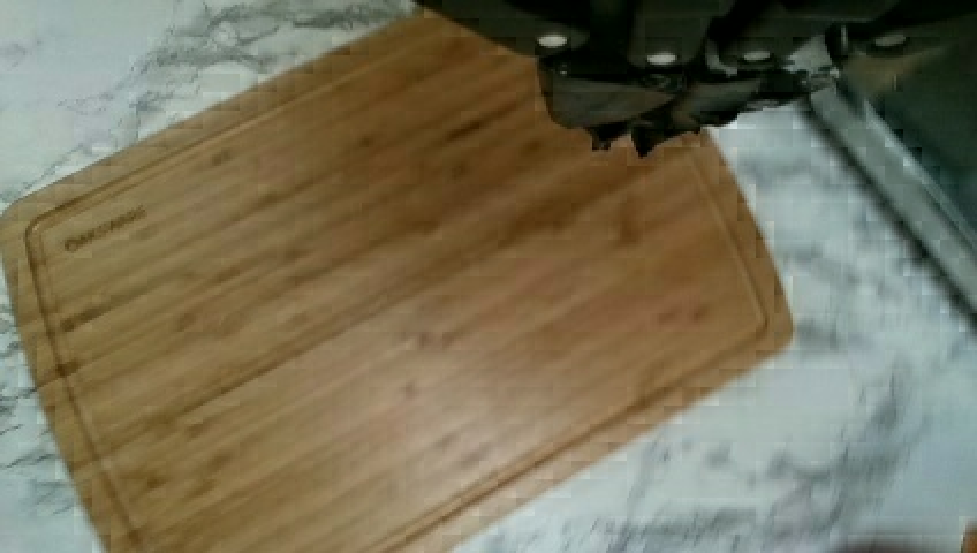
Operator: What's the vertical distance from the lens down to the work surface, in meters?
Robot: 0.435
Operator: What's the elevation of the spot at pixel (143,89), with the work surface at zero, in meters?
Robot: 0.000
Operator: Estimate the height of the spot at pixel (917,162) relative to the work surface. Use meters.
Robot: 0.053
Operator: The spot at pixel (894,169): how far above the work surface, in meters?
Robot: 0.047
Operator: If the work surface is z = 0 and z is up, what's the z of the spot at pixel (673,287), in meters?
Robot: 0.018
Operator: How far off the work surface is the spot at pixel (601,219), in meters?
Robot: 0.016
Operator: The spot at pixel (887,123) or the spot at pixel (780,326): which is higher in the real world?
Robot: spot at pixel (887,123)
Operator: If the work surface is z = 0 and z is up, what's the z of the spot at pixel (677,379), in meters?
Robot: 0.016
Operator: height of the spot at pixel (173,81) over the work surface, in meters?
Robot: 0.000
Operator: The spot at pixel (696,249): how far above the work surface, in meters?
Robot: 0.018
